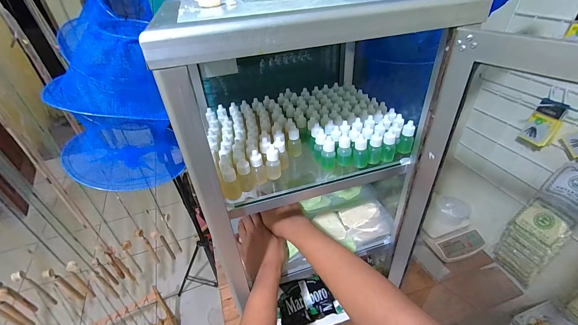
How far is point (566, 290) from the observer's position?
0.63m

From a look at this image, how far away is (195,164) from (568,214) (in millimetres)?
788

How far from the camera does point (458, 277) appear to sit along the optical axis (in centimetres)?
76.2

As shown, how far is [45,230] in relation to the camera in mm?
906

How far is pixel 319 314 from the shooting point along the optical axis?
2.108 ft

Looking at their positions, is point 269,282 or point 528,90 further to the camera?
point 528,90

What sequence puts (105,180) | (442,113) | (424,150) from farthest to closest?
(105,180) → (424,150) → (442,113)

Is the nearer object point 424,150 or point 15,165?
point 424,150

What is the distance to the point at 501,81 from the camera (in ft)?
2.16

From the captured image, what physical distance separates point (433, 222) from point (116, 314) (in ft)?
4.47

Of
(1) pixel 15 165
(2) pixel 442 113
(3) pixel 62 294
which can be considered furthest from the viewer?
(3) pixel 62 294

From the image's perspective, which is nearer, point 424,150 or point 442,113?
point 442,113

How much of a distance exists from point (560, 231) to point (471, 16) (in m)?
0.59

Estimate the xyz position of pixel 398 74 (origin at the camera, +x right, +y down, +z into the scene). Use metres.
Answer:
(0.245, -0.197, 0.601)

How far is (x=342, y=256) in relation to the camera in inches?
15.29

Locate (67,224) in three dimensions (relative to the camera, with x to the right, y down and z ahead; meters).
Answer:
(-0.770, 0.214, 0.934)

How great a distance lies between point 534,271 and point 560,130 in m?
0.36

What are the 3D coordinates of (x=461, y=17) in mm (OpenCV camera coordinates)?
(190, -159, 295)

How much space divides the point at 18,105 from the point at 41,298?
765mm

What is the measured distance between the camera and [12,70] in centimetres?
66.4

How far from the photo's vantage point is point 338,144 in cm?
42.8

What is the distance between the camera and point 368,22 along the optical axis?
0.27 meters

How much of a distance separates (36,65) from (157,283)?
1352 mm
